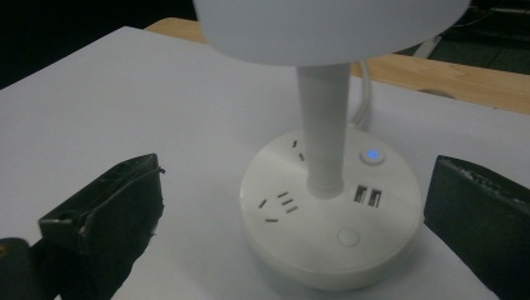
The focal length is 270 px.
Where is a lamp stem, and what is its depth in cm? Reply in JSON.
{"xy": [323, 79], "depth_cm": 11.2}
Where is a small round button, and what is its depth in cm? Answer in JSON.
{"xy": [348, 236], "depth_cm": 15.3}
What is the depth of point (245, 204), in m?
0.179
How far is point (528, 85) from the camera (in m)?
0.288
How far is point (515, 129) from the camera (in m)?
0.225
